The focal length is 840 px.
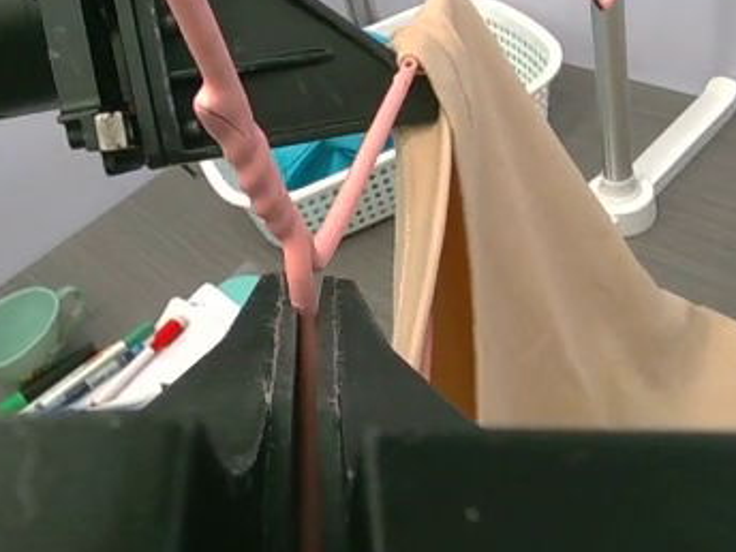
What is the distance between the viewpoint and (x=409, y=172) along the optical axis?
0.780 feet

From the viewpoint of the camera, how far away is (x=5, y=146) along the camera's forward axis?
33.48 inches

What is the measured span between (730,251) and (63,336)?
1.876ft

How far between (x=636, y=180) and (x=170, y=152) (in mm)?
551

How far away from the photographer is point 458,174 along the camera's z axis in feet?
0.739

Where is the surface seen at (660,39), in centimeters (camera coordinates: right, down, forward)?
(28.5, -23.2, 81.3)

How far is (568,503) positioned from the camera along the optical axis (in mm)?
34

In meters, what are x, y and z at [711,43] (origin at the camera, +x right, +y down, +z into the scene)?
(0.320, -0.217, 0.776)

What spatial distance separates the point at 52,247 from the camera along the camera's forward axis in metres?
0.931

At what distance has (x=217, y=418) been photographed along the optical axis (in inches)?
3.34

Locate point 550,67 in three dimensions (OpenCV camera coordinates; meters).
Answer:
(0.168, -0.192, 0.764)

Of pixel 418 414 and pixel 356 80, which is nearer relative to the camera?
pixel 418 414

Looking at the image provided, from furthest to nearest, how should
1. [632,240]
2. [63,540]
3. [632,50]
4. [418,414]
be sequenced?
[632,50] > [632,240] > [418,414] > [63,540]

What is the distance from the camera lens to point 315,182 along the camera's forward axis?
0.759 m

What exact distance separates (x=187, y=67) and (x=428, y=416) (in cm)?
16.0

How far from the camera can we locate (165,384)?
712mm

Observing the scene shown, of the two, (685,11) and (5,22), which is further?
(685,11)

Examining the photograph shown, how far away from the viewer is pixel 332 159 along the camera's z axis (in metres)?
0.753

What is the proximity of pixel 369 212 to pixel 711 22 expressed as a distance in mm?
359

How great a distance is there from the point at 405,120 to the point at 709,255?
50.7 centimetres

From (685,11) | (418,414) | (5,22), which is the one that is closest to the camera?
(418,414)

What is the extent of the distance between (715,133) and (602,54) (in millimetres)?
219

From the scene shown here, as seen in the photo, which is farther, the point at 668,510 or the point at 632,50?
the point at 632,50
